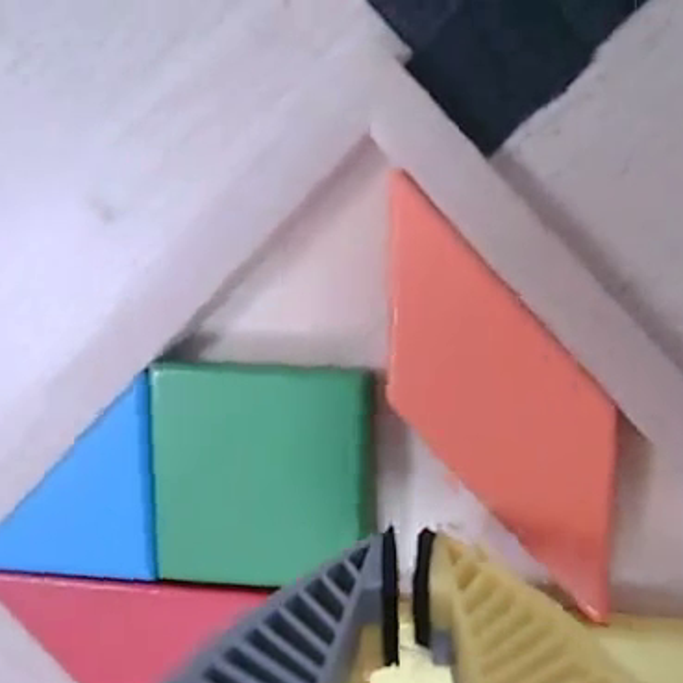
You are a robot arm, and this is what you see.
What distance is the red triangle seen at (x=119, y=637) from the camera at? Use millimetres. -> 143 mm
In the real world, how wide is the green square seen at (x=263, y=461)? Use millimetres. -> 36 mm
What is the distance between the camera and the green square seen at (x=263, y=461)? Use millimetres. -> 135 mm
